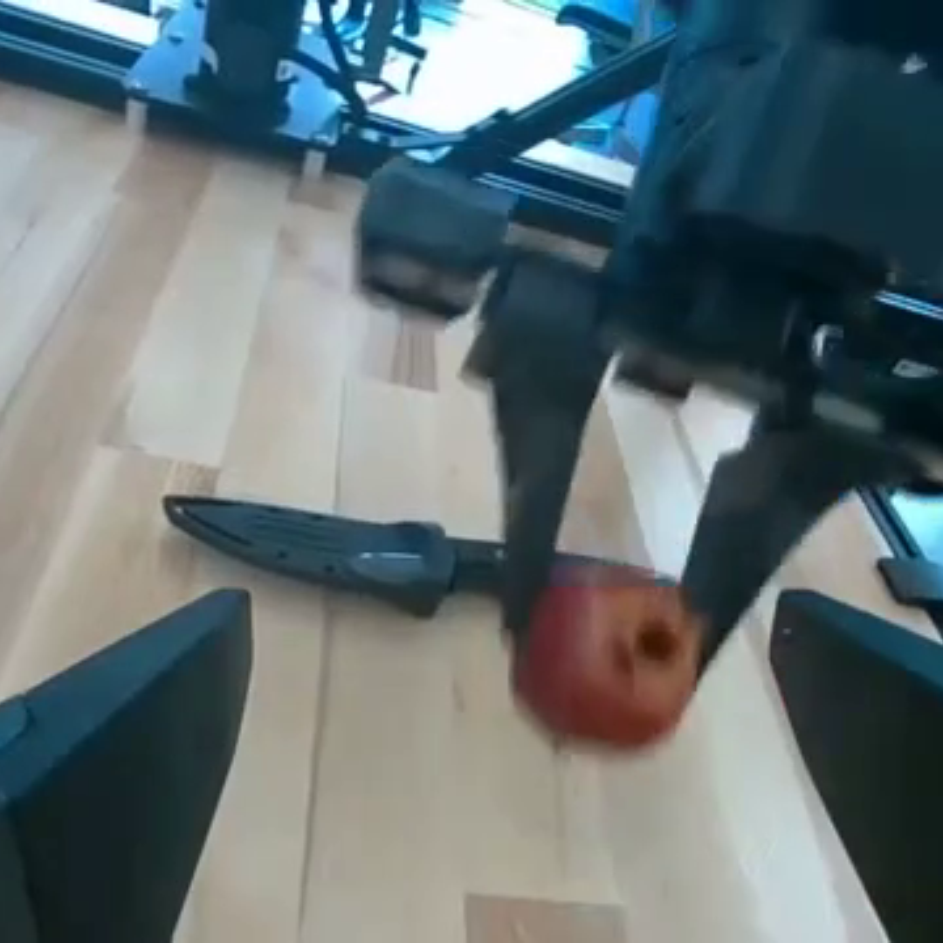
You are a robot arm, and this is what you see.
In the end effector's own frame, reaching the red fruit near (x=611, y=645) takes a move of 0.03 m right, 0.04 m down and 0.07 m forward.
From the fingertips, the distance to the black-handled knife near (x=407, y=564) comes to 0.18 m.
